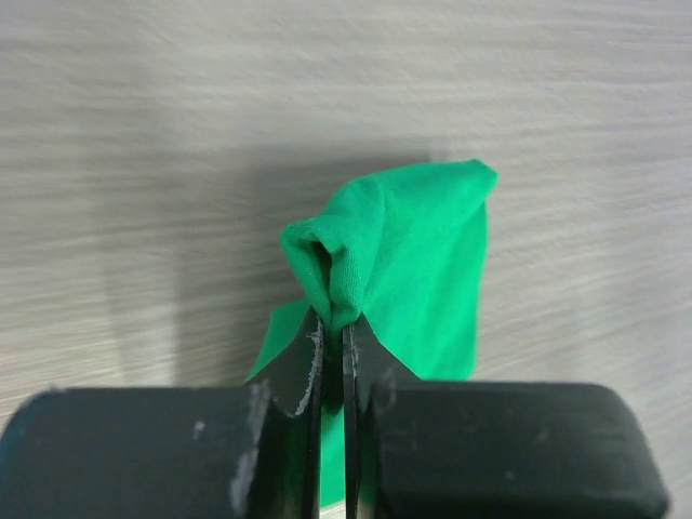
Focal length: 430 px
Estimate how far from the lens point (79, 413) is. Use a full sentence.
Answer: The camera sees point (79, 413) at a depth of 1.3 in.
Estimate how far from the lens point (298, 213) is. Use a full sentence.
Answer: The camera sees point (298, 213) at a depth of 10.2 in.
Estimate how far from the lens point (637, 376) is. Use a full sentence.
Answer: The camera sees point (637, 376) at a depth of 16.2 in.
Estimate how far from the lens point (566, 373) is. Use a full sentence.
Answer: The camera sees point (566, 373) at a depth of 14.6 in.
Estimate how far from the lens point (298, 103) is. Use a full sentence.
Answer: The camera sees point (298, 103) at a depth of 10.0 in.
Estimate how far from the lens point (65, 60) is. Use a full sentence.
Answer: The camera sees point (65, 60) at a depth of 8.1 in.
